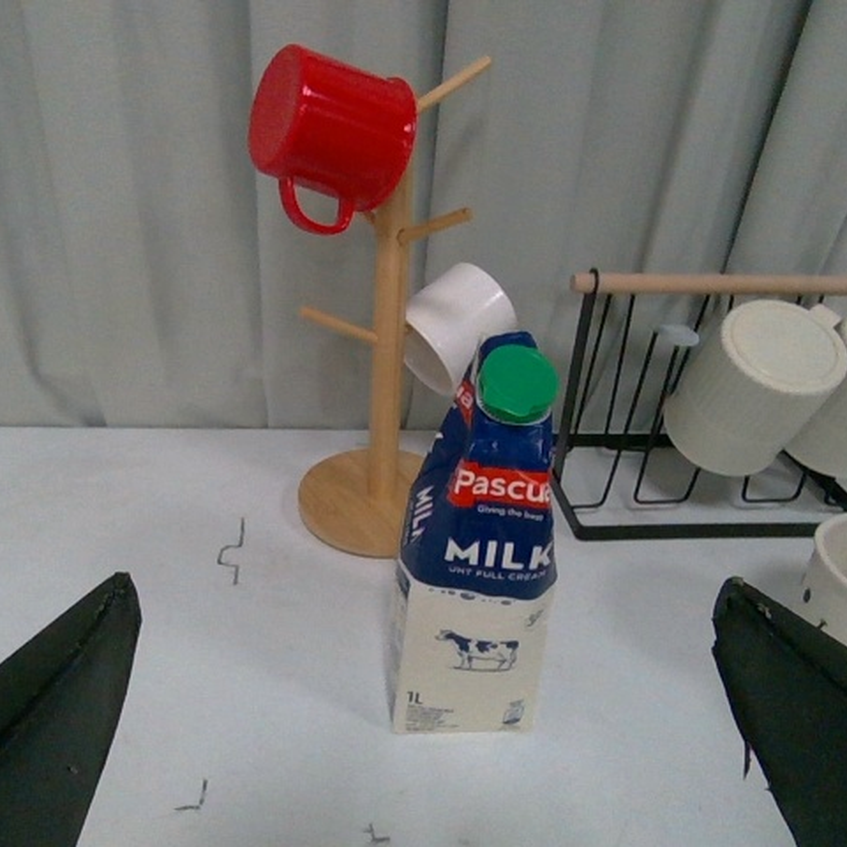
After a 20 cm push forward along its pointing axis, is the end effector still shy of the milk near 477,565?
nope
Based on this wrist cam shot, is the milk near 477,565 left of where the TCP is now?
nope
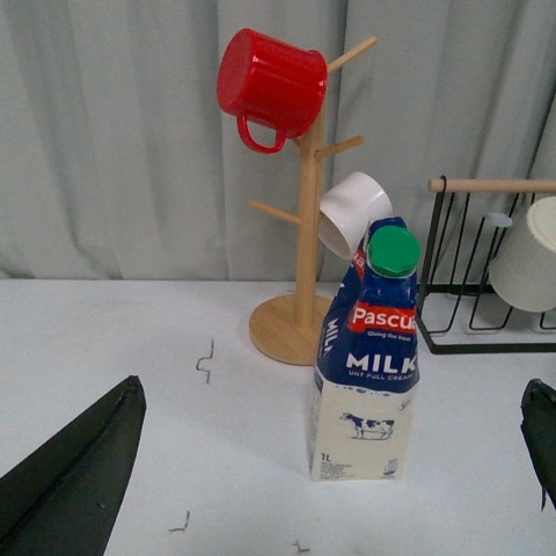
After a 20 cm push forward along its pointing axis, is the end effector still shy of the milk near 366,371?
nope
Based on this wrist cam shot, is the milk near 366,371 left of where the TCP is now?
nope
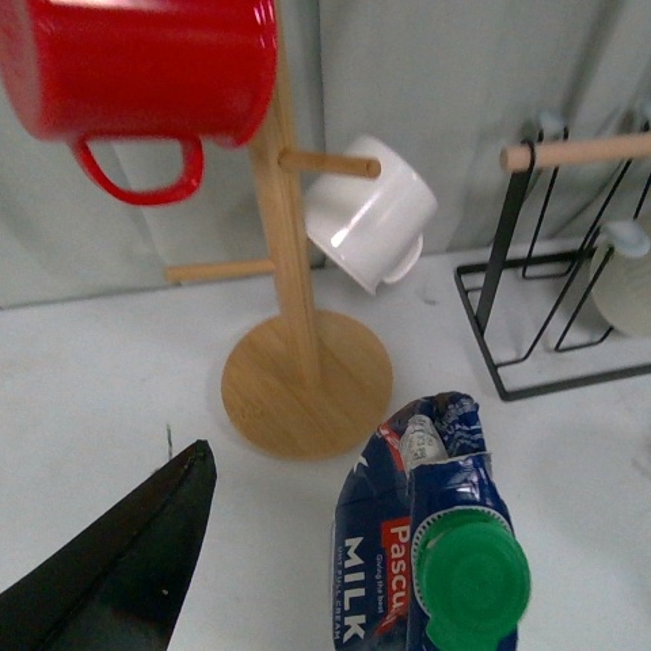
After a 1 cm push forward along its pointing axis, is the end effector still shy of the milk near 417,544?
yep
